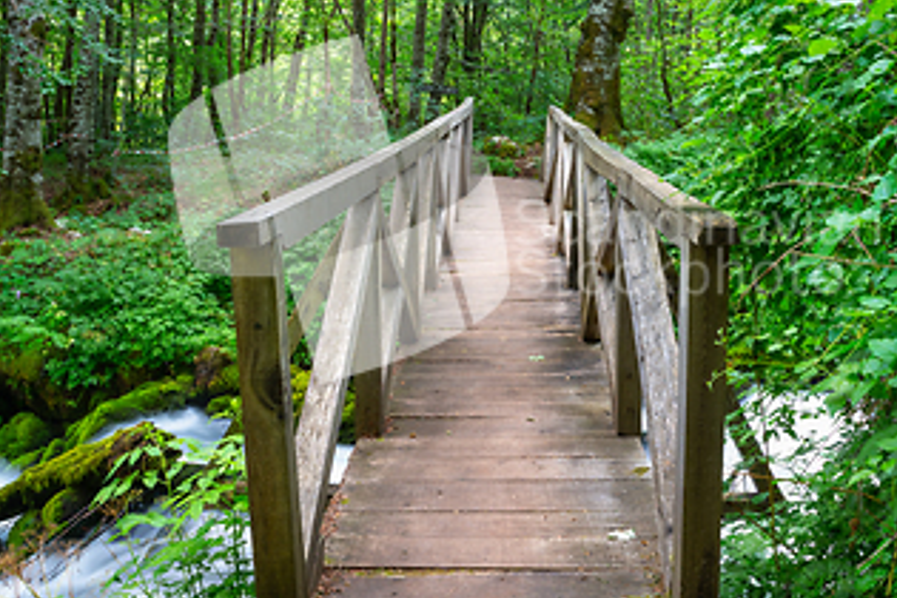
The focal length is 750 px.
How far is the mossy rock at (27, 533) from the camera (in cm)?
544.1
